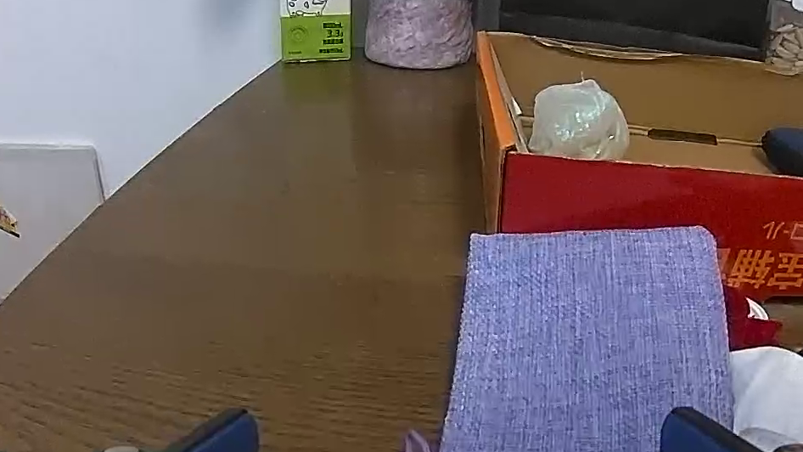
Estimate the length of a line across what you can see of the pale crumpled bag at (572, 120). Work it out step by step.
True size ~ 5.8 cm
Edges: (532, 120), (626, 120)
Size in pixels = 626 - 532 = 94 px
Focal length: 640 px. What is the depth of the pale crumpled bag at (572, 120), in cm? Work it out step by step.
Depth = focal length * true size / size in pixels = 640 * 5.8 / 94 = 39.5 cm
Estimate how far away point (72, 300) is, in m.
0.269
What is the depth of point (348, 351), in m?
0.253
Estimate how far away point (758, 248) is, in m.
0.265
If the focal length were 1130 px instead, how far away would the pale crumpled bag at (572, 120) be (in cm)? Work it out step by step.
Depth = focal length * true size / size in pixels = 1130 * 5.8 / 94 = 69.7 cm
